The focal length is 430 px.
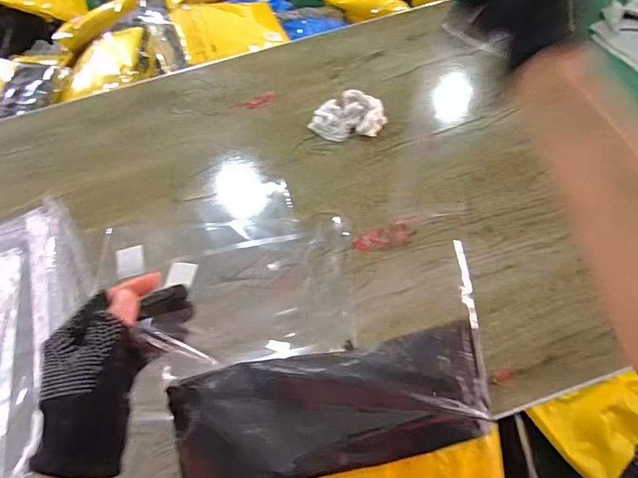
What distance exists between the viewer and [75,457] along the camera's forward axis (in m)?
0.264

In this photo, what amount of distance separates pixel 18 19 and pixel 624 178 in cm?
161.1

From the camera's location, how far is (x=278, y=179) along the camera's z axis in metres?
0.563

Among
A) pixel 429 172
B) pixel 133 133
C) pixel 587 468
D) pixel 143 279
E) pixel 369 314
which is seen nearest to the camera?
pixel 143 279

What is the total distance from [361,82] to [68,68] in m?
0.903

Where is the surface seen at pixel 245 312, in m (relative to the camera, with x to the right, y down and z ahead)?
(-0.081, 0.081, 0.479)

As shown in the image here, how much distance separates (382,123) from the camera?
1.885 ft

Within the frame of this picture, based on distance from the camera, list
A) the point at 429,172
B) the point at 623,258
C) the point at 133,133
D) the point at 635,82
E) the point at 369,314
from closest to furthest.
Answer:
1. the point at 623,258
2. the point at 369,314
3. the point at 429,172
4. the point at 133,133
5. the point at 635,82

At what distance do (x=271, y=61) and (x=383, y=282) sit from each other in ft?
1.274

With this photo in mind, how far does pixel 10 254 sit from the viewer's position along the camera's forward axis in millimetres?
537

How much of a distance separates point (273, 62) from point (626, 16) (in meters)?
1.316

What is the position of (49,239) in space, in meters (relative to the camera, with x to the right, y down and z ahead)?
(-0.339, 0.000, 0.541)

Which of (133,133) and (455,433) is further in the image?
(133,133)

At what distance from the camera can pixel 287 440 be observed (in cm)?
33.4

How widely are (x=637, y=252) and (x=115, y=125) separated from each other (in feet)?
2.110

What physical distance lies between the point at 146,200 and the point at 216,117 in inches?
6.22

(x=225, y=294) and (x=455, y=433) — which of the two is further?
(x=225, y=294)

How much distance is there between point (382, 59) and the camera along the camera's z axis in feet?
2.144

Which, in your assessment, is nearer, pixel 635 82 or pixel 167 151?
pixel 167 151

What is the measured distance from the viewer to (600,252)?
0.271 metres

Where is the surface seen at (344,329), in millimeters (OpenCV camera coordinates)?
(27, 96, 462)

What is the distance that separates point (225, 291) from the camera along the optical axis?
49.4 centimetres

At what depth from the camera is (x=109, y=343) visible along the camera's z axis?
28.5cm
